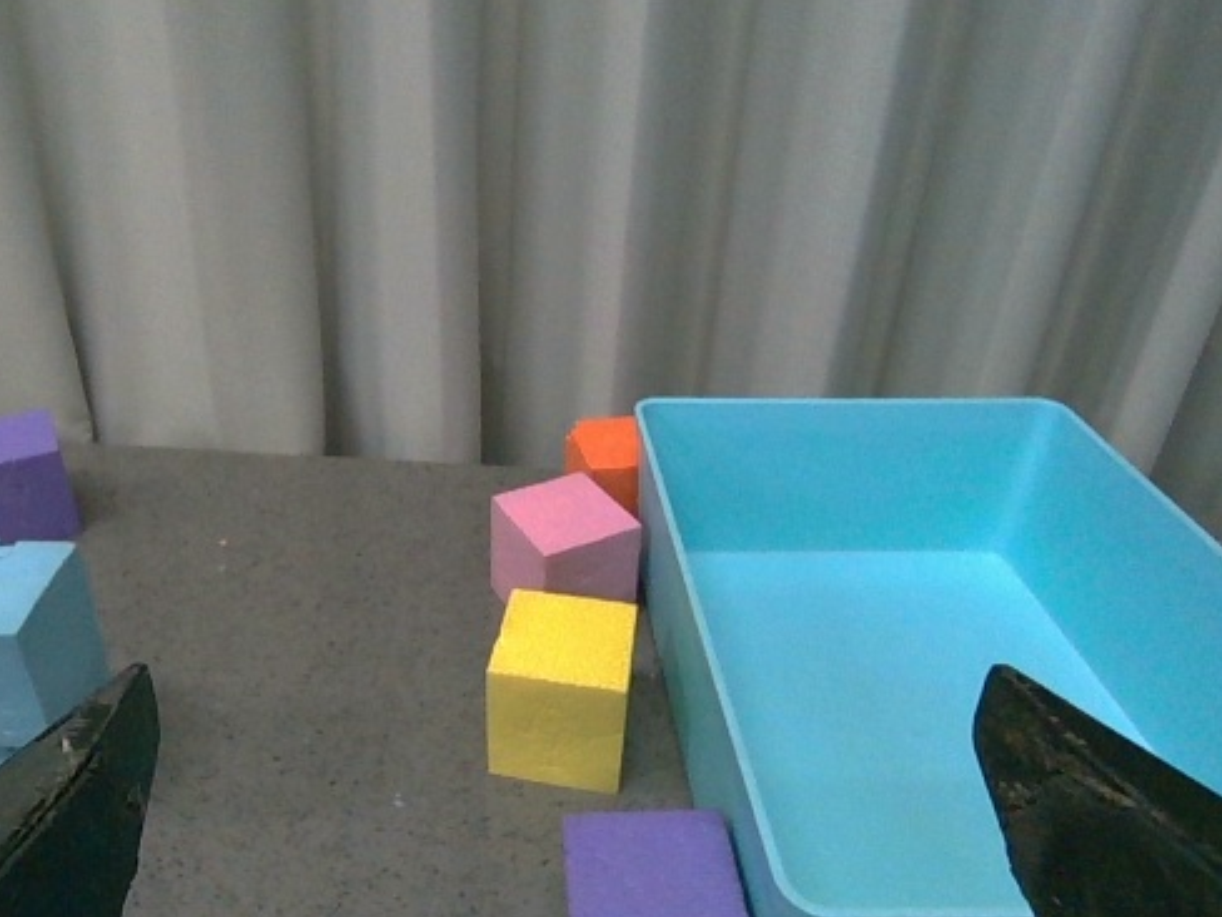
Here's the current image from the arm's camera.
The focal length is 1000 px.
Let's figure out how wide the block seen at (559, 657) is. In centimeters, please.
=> 6.0
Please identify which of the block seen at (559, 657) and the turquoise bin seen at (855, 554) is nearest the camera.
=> block
